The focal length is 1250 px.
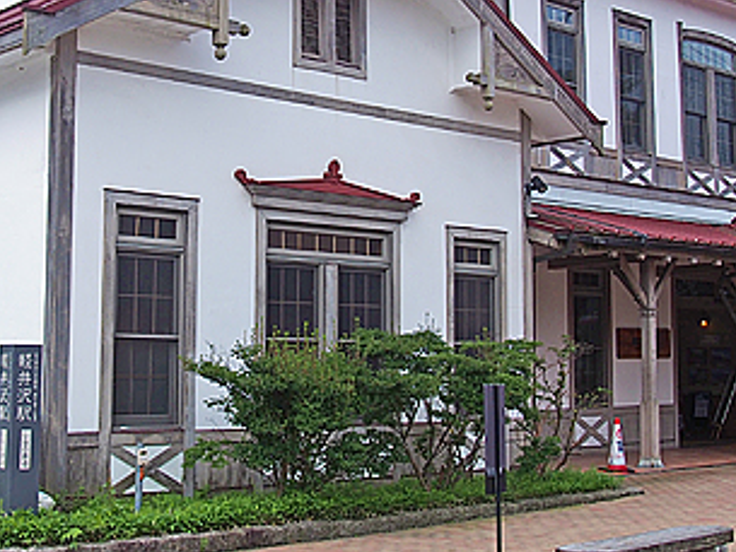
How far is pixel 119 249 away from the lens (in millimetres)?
11730

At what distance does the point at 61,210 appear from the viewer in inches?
442

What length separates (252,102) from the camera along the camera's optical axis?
1286 centimetres

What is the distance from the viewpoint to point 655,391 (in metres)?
17.5

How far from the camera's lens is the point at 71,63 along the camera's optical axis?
11.4 m

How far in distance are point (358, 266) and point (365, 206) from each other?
0.67m

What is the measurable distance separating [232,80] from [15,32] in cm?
240

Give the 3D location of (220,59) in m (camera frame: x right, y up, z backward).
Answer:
(-1.45, 2.14, -12.35)

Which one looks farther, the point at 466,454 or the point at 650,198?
the point at 650,198

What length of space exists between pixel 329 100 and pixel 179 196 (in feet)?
7.63

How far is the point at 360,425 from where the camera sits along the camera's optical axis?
1332cm

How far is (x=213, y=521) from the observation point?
36.0 ft

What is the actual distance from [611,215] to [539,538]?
813 cm

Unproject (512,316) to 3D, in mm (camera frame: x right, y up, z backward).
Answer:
(1783, -504, -15300)

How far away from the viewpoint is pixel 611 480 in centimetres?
1497

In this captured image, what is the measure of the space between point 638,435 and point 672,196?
12.9ft

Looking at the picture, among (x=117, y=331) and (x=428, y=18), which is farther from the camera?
(x=428, y=18)

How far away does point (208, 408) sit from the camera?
12.2m

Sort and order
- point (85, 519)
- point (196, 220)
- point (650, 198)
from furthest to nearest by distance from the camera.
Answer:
1. point (650, 198)
2. point (196, 220)
3. point (85, 519)

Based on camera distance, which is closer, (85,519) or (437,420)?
(85,519)

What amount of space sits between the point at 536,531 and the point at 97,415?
4323mm

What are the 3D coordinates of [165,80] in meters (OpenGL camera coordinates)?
(-1.96, 1.89, -12.14)

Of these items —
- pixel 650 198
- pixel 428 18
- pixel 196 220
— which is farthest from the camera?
pixel 650 198
